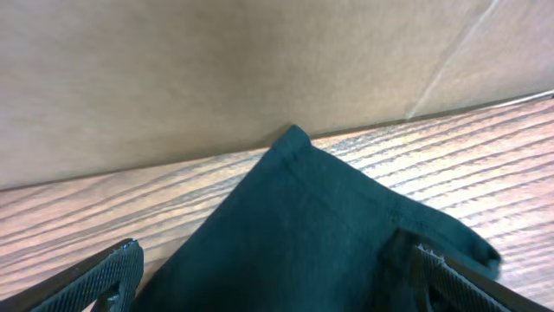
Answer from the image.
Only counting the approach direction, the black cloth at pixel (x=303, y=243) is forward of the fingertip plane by 4.7 centimeters.
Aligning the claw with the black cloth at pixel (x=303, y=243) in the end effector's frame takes 1.5 centimeters right and 3.8 centimeters down.
